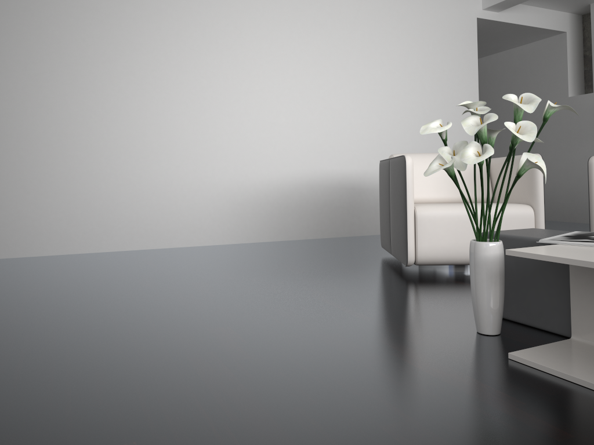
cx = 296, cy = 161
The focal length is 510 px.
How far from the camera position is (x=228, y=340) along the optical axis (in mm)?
1674

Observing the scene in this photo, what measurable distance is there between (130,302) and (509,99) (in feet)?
5.69

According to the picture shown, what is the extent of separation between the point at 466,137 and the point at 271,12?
2.43 m

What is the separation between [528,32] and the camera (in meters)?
6.07

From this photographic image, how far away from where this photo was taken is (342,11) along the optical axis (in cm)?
481

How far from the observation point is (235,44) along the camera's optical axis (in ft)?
14.3

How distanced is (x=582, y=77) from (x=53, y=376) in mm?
6509

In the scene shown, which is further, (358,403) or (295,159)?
(295,159)

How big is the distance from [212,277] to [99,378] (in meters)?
1.44

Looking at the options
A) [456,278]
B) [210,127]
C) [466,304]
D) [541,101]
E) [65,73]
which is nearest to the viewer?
[466,304]

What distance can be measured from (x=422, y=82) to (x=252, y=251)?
2.55 metres

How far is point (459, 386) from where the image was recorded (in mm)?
1284

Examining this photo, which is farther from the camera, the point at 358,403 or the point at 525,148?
the point at 525,148

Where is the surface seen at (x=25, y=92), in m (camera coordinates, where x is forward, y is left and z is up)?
(3.68, 1.96, 0.50)

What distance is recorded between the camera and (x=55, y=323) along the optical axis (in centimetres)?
191

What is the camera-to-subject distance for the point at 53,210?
12.2 ft

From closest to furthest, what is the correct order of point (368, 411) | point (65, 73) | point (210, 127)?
point (368, 411)
point (65, 73)
point (210, 127)

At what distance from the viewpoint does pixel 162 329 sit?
5.93 ft

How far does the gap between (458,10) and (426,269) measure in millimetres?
3437

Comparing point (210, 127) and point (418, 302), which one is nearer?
point (418, 302)

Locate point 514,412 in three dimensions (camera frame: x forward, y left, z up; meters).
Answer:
(1.14, -0.48, -0.56)

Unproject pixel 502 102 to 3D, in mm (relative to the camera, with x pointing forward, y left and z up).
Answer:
(6969, -2806, 798)

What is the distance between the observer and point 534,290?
1.77m
